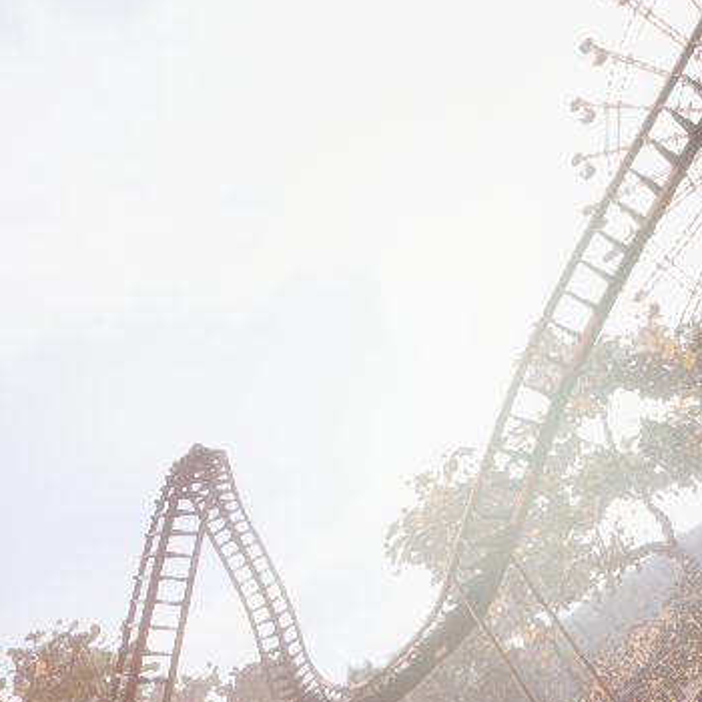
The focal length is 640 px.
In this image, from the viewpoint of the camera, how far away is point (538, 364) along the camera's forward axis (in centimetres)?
7406

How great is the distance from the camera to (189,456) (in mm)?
30260

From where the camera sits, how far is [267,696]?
77.5 metres

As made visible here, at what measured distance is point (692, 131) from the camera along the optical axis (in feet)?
52.2

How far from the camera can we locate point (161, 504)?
96.0 feet

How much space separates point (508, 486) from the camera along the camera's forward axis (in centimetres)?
1714

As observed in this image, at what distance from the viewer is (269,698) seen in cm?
7744

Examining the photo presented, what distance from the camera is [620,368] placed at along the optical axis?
68.5 meters

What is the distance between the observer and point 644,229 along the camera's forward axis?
53.4 ft
